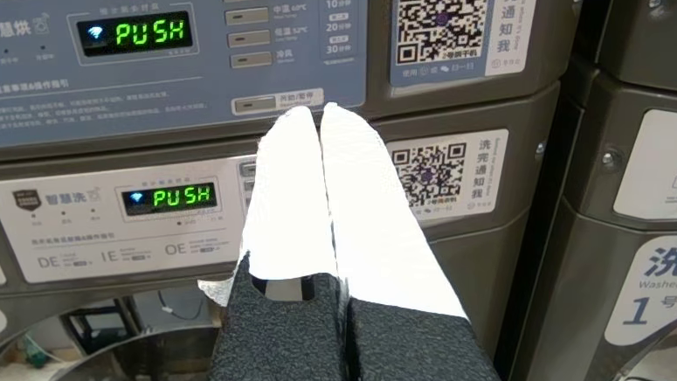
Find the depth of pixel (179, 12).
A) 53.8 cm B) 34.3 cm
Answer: B) 34.3 cm
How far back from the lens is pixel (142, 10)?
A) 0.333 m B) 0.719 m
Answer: A) 0.333 m
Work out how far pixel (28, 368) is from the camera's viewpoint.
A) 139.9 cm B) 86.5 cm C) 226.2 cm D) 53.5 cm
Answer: D) 53.5 cm
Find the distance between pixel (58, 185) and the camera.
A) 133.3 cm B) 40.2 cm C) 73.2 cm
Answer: B) 40.2 cm
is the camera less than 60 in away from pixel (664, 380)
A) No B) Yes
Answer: B) Yes
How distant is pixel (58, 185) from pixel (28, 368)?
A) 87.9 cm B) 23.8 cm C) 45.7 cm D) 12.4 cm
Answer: B) 23.8 cm
